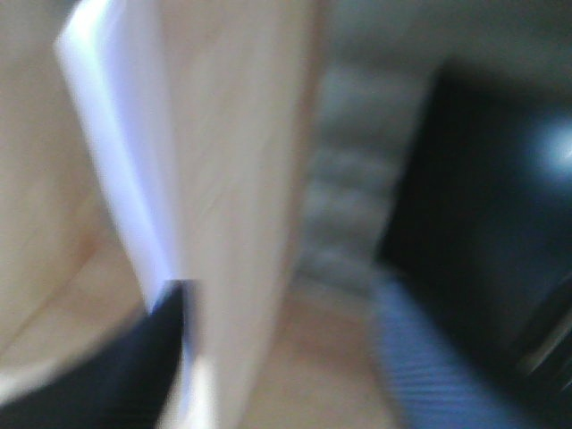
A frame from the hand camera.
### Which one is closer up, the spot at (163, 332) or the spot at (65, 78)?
spot at (163, 332)

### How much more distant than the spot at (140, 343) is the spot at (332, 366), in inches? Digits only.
19.6

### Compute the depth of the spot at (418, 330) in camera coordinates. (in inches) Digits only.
4.5

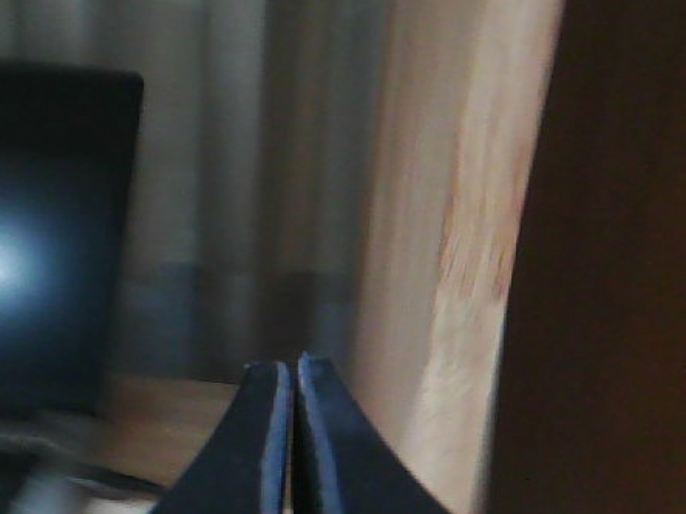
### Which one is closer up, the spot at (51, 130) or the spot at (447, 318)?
spot at (447, 318)

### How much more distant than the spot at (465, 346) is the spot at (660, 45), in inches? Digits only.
6.3

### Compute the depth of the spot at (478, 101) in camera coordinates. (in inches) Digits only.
9.1

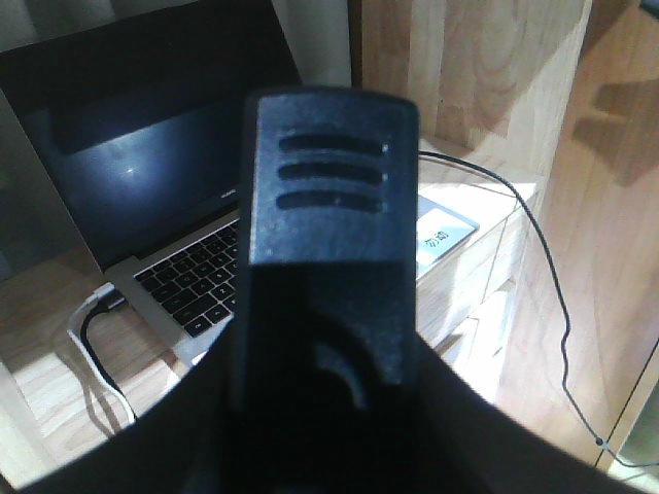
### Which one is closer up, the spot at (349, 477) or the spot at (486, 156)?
spot at (349, 477)

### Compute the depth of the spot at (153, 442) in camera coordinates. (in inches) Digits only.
2.7

